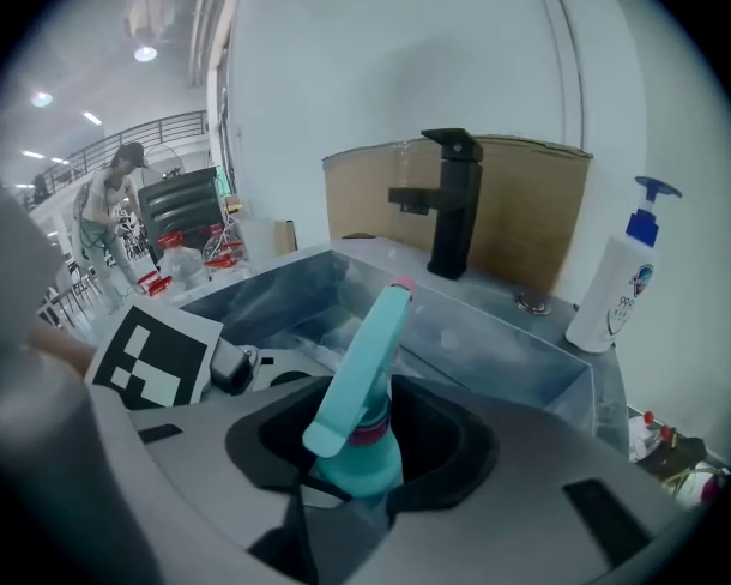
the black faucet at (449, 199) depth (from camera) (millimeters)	145
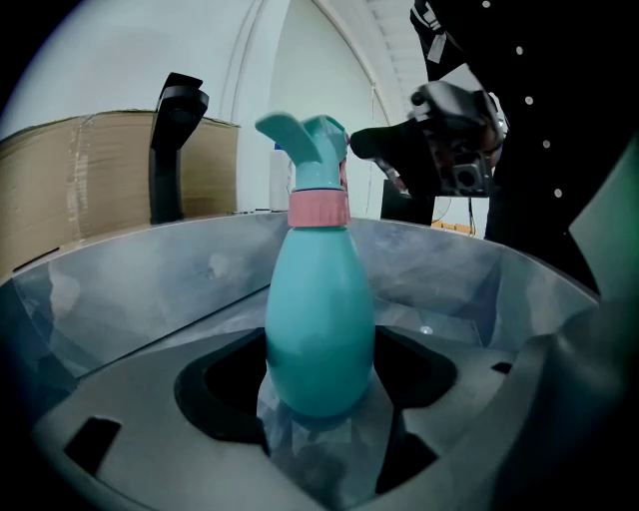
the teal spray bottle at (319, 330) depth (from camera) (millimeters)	60
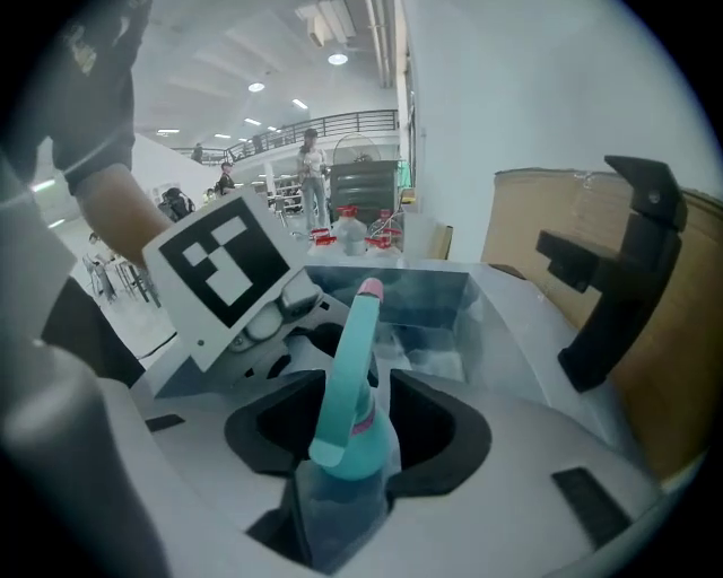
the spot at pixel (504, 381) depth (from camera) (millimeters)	140
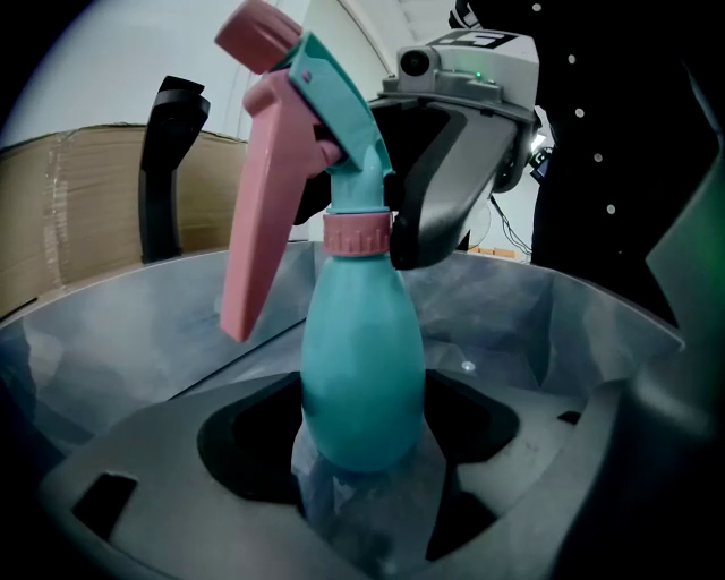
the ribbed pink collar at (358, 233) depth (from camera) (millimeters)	56
